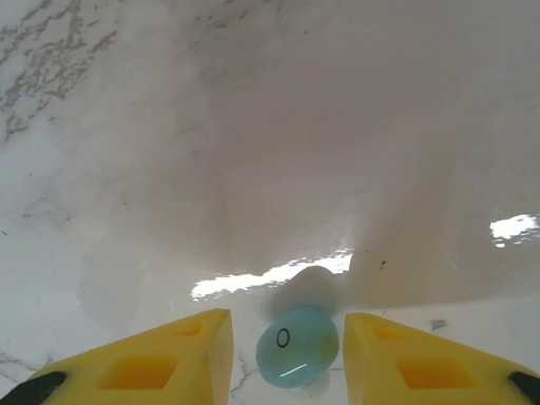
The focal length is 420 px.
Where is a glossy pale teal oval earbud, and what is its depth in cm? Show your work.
Position in the image: (297, 349)
Edges: (258, 367), (336, 329)
Span in pixels = √((336 − 258)² + (367 − 329)²) = 87 px
Physical span ≈ 2.1 cm
Depth = focal length × physical span / span in pixels = 420 × 2.1 / 87 = 10.1 cm
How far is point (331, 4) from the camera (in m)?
0.071
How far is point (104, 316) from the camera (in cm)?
11.7
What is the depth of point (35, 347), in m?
0.129
